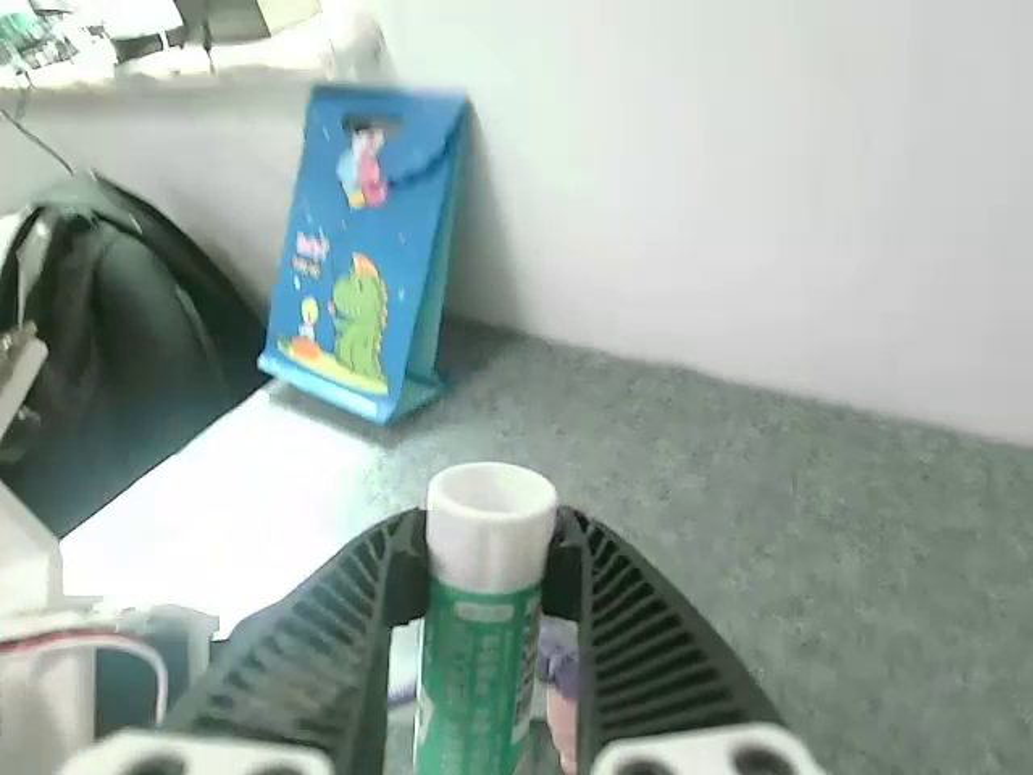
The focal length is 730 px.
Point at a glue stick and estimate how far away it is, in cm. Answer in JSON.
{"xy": [481, 624], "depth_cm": 11.9}
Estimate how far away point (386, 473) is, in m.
0.58
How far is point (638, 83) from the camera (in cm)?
48.6
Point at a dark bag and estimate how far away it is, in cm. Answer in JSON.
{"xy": [97, 339], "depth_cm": 84.3}
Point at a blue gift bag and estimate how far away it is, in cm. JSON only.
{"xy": [368, 252], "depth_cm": 63.2}
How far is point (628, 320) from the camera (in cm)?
61.4
